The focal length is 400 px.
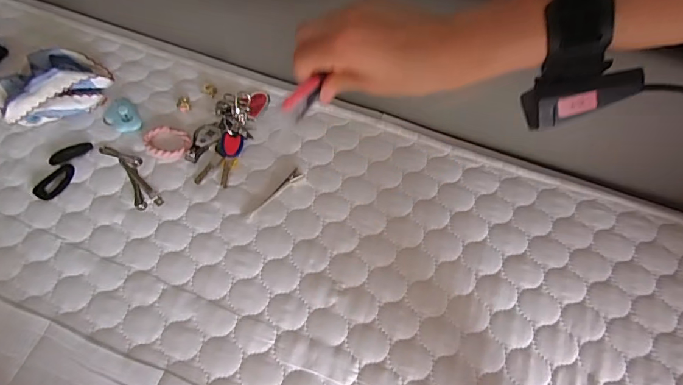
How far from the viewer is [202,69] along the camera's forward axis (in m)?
0.561

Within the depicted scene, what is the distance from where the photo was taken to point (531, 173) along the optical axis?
1.584ft

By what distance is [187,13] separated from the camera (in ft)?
1.739

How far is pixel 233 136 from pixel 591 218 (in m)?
0.426

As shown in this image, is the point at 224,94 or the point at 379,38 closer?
the point at 379,38

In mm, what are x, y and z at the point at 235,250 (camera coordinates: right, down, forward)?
(-117, 64, 444)

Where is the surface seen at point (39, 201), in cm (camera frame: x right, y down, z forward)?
(-35.0, 1.0, 46.8)

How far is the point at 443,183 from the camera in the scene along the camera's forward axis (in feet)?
1.576

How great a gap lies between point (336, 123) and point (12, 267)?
0.396 meters

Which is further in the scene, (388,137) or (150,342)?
(388,137)

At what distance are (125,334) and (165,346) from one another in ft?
0.145

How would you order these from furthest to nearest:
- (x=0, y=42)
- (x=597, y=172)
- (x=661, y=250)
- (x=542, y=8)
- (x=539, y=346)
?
1. (x=0, y=42)
2. (x=597, y=172)
3. (x=661, y=250)
4. (x=539, y=346)
5. (x=542, y=8)

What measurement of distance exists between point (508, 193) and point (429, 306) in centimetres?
16.6

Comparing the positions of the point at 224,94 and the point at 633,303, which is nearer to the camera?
the point at 633,303

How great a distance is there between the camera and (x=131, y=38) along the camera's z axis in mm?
589

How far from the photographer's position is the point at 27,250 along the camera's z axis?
444 millimetres

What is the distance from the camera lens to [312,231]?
1.489ft

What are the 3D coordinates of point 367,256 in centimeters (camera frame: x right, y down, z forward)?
(2.8, 7.0, 44.1)

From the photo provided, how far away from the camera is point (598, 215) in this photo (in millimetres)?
457

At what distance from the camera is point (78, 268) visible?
1.432ft

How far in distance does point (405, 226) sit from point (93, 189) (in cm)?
37.0

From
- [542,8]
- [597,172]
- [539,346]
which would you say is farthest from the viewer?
[597,172]

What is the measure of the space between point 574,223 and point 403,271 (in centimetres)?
20.2
